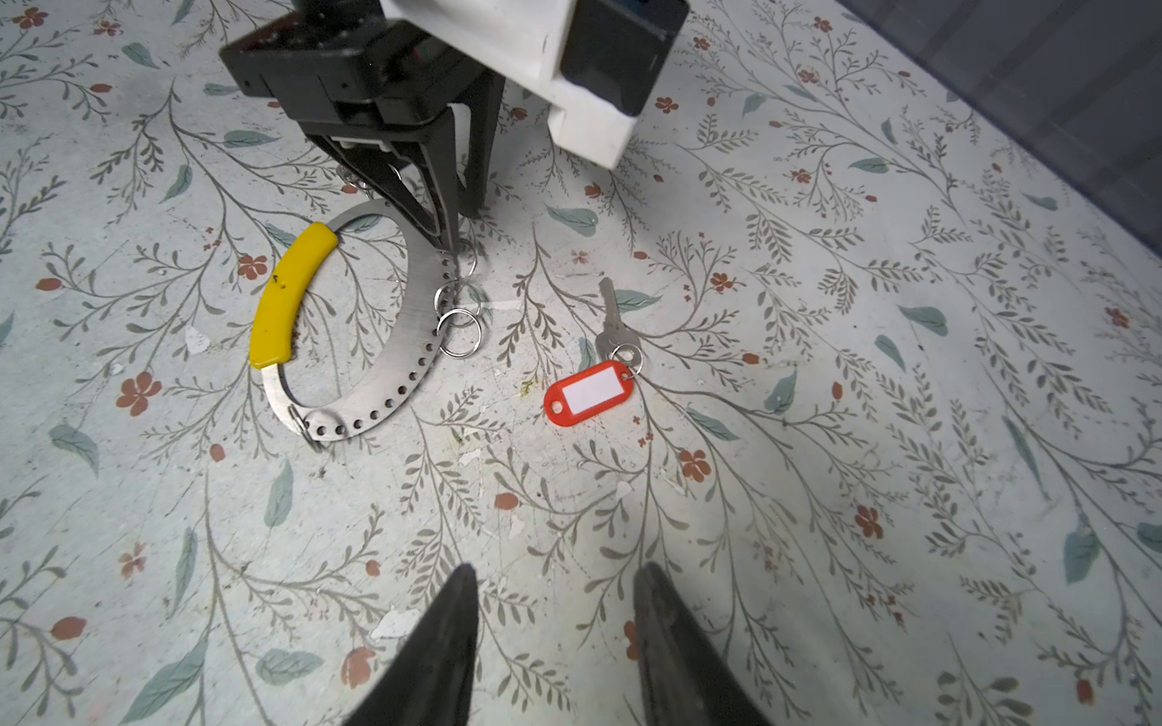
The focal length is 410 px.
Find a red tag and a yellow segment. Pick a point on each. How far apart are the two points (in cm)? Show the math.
Red tag: pixel (587, 392), depth ≈ 20.9 cm
Yellow segment: pixel (289, 295), depth ≈ 20.9 cm
Gap across the image ≈ 16.0 cm
Depth gap = 20.9 - 20.9 = 0.0 cm
Total distance = √(gap across the image² + depth gap²) = √(16.0² + 0.0²) = 16.0 cm
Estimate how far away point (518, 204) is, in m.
0.252
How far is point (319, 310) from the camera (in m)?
0.213
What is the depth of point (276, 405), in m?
0.192
